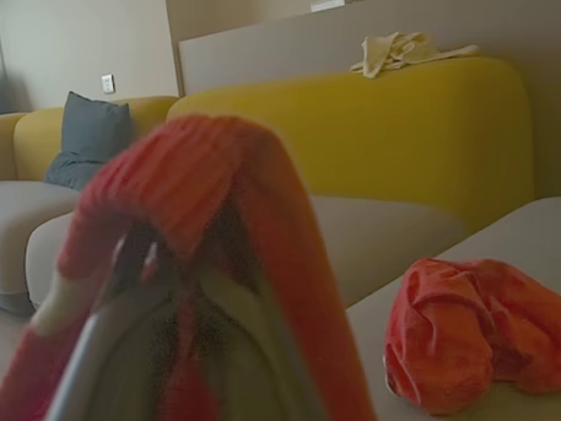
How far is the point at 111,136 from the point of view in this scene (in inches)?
80.16

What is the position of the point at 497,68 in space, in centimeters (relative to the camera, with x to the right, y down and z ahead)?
(50.1, -33.3, 143.7)

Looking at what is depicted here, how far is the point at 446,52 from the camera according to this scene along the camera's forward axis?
1.614m

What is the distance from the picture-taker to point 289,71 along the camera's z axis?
195.4 cm

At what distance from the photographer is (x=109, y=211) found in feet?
0.273

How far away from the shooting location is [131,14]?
244.4 centimetres

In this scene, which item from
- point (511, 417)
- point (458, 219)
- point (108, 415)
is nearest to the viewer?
point (108, 415)

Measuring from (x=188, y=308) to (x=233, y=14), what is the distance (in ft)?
8.329

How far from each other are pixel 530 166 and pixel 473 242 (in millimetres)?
545

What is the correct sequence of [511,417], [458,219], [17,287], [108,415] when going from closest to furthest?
[108,415] < [511,417] < [458,219] < [17,287]

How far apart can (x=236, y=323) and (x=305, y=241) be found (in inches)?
0.74

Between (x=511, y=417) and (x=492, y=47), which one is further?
(x=492, y=47)

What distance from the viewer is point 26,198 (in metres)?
1.989

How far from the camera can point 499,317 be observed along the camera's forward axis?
601 mm

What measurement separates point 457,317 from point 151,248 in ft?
1.762

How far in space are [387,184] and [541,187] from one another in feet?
1.274

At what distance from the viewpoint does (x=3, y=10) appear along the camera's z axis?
10.143 ft

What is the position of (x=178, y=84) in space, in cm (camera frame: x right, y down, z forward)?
(-41.2, -50.9, 237.0)

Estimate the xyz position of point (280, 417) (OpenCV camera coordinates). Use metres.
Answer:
(0.000, 0.023, 0.071)

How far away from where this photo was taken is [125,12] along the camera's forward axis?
2.474 m

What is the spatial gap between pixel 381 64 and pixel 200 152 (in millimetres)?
1522

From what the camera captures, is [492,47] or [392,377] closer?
[392,377]
